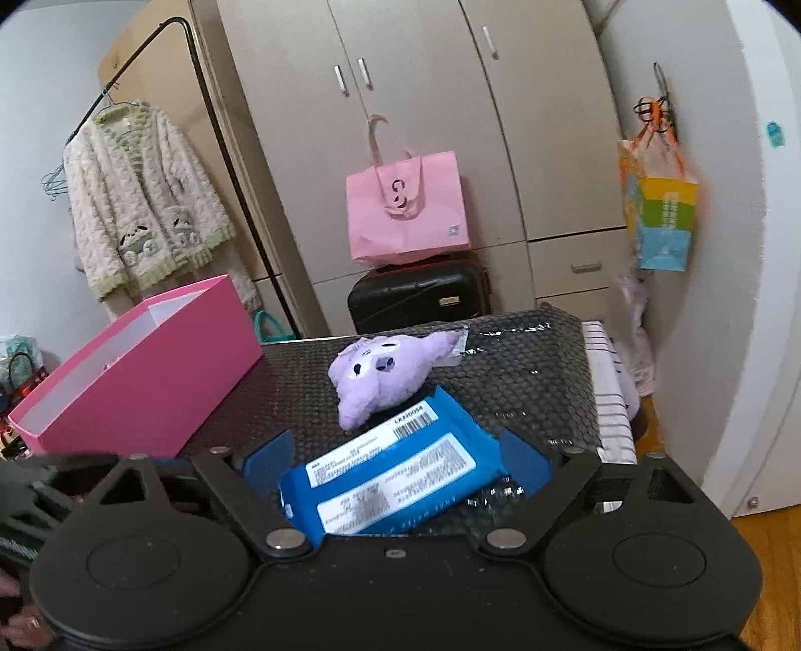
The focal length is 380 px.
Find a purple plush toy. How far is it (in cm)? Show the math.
Position in the image: (376, 371)
Endpoints: (338, 394), (451, 331)
Apparent span = √((451 − 338)² + (394 − 331)²) = 129 px
Physical span ≈ 9.7 cm
Distance from the camera = focal length × physical span / apparent span = 380 × 9.7 / 129 = 28.6 cm
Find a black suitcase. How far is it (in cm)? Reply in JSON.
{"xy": [443, 288], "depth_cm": 88.6}
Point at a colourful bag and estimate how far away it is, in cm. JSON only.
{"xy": [660, 193], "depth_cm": 48.9}
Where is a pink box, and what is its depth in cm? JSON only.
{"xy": [143, 385], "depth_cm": 28.0}
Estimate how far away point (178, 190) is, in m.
1.04
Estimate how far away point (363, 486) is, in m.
0.20
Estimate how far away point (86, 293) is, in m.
1.22
